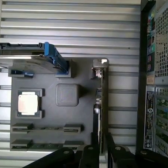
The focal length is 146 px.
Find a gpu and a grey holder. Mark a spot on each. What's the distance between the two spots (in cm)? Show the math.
Gpu: pixel (102, 97), depth ≈ 24.8 cm
Grey holder: pixel (67, 94), depth ≈ 18.0 cm
Difference in the image plane ≈ 5.1 cm
Depth difference = 24.8 - 18.0 = 6.8 cm
Straight-line distance = √(difference in the image plane² + depth difference²) = √(5.1² + 6.8²) = 8.5 cm
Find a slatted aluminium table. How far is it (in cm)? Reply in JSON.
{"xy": [72, 23], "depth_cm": 33.2}
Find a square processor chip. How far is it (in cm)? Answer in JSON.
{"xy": [28, 103], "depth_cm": 30.2}
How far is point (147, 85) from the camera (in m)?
0.302
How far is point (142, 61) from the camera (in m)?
0.308
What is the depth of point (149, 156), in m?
0.093
